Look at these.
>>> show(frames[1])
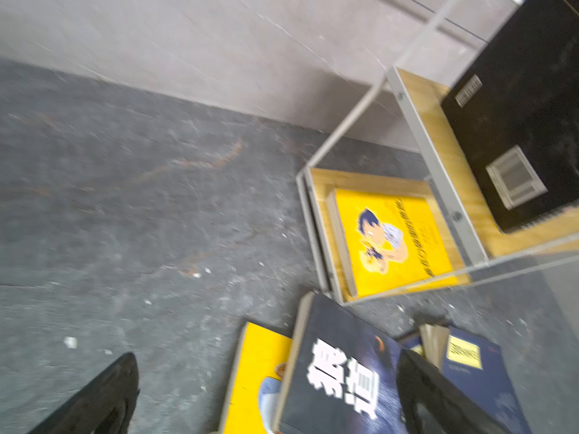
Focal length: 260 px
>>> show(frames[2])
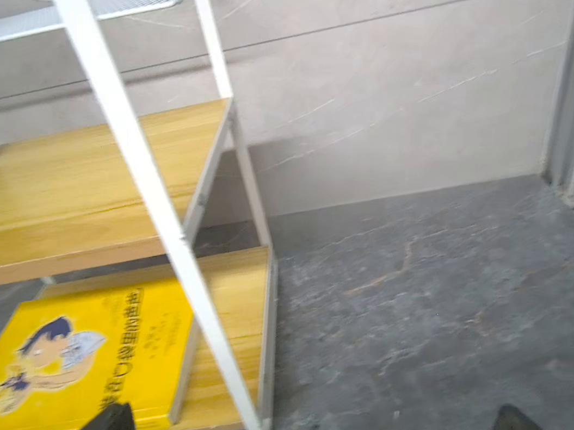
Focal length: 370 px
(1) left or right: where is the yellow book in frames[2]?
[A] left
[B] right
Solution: [A]
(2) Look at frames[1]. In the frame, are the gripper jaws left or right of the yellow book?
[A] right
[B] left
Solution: [B]
